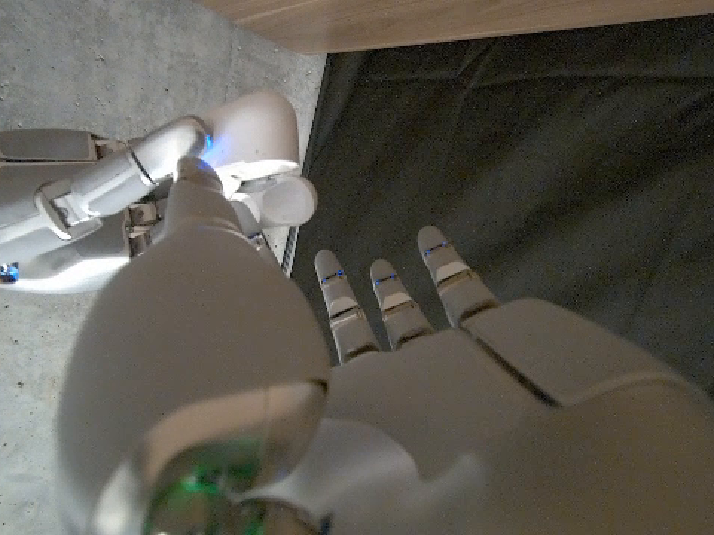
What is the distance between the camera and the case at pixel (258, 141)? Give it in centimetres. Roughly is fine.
14 centimetres

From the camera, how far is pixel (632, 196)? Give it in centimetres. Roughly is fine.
43 centimetres

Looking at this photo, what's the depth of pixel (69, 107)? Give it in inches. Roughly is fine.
21 inches

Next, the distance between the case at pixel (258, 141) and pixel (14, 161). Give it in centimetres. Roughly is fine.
16 centimetres

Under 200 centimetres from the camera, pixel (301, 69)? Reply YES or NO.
YES

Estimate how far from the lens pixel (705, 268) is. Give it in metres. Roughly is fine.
0.39 metres

